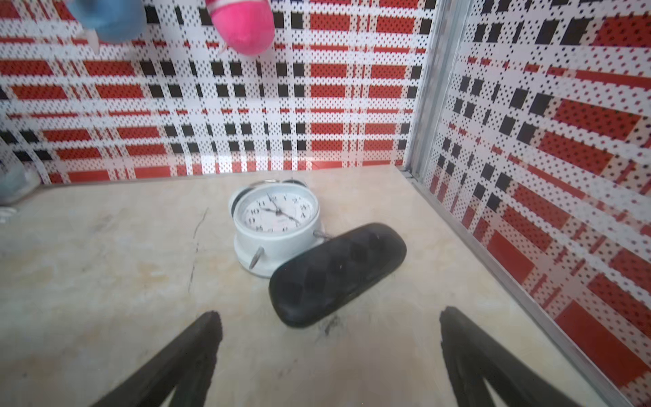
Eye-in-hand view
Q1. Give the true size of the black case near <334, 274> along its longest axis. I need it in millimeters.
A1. 162 mm

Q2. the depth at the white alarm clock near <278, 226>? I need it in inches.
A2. 10.4 in

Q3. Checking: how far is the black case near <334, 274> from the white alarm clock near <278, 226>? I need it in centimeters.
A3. 8.4 cm

